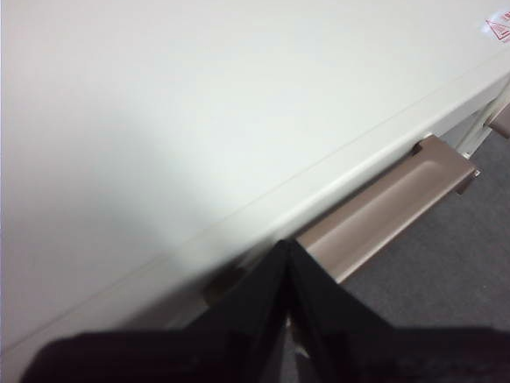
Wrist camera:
How far the fingers are from the handle at pixel column 347, row 236? 39 mm.
